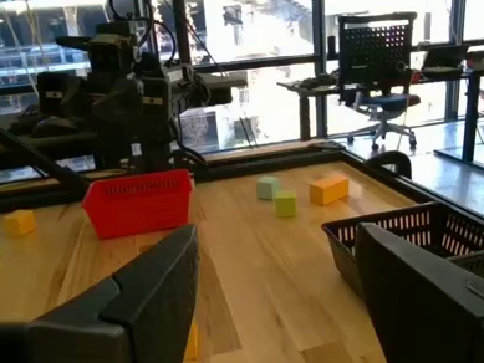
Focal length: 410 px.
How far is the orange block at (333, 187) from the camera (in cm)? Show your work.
Actual size: about 6.9 cm
Edge pixels: (309, 198), (347, 182)
Apparent size = sqrt((347 - 309)^2 + (198 - 182)^2) = 41 px
Distance = focal length * actual size / apparent size = 410 * 6.9 / 41 = 69.0 cm
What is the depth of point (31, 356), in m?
0.038
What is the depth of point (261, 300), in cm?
41.2
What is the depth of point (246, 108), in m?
3.586
